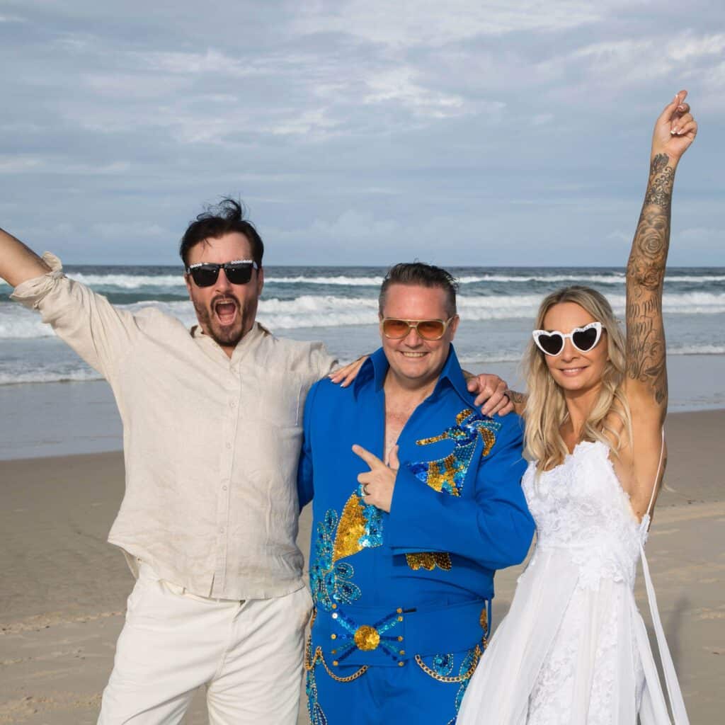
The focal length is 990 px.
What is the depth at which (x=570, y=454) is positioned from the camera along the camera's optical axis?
304 cm

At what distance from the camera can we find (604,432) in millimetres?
3000

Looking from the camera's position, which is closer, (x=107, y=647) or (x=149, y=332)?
(x=149, y=332)

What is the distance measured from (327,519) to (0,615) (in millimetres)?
3399

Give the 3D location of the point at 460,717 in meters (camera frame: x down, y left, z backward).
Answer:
(1.02, -0.28, -2.84)

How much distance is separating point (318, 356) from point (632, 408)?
1.15 m

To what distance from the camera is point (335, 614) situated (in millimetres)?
3000

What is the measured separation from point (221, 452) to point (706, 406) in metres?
11.1

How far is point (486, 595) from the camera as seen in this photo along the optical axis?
3053mm

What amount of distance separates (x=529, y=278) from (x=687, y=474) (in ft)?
119

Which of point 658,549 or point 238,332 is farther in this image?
point 658,549

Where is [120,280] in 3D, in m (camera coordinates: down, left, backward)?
(-2.77, 8.15, -33.31)

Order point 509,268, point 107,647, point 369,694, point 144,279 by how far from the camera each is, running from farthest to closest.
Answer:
point 509,268 > point 144,279 > point 107,647 > point 369,694

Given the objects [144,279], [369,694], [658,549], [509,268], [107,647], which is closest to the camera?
[369,694]

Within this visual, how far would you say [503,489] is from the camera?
2.94 metres

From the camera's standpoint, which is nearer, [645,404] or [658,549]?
[645,404]

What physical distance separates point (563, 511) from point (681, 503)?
18.4ft

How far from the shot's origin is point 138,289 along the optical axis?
32.1m

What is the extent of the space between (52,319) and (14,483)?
5660mm

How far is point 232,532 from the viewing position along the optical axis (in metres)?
3.16

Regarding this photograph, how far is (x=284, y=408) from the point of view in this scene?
3320mm

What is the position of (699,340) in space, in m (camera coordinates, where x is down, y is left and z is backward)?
(-0.49, -7.38, -21.70)

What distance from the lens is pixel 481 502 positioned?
2.96 metres
